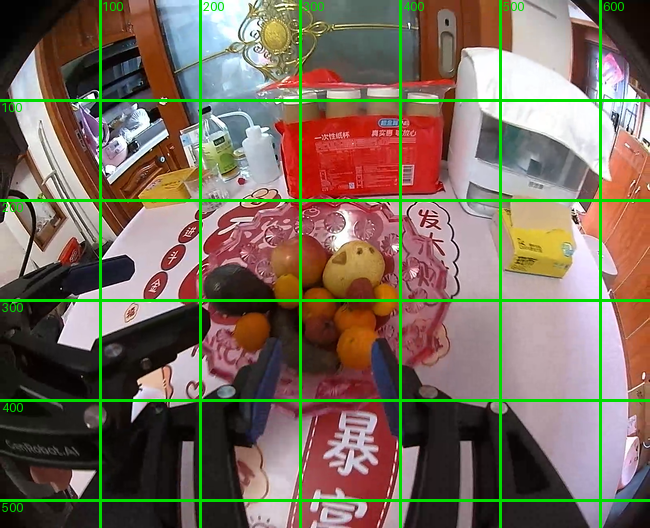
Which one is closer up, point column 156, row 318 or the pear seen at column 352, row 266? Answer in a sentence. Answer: In this photo, of point column 156, row 318 and the pear seen at column 352, row 266, the one closer to the camera is point column 156, row 318.
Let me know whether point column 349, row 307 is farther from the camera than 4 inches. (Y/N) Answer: Y
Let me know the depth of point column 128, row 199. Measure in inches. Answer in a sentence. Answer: Along the camera's viewing axis, point column 128, row 199 is 40.9 inches out.
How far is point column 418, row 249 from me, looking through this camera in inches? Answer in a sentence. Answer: The estimated depth of point column 418, row 249 from the camera is 10.6 inches.
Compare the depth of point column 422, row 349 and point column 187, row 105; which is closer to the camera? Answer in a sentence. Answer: Looking at point column 422, row 349 and point column 187, row 105, what sits nearer the lens is point column 422, row 349.
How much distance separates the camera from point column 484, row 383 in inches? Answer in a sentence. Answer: The estimated depth of point column 484, row 383 from the camera is 8.7 inches.
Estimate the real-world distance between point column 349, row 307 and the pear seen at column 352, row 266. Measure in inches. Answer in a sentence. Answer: The direct distance between point column 349, row 307 and the pear seen at column 352, row 266 works out to 1.7 inches.
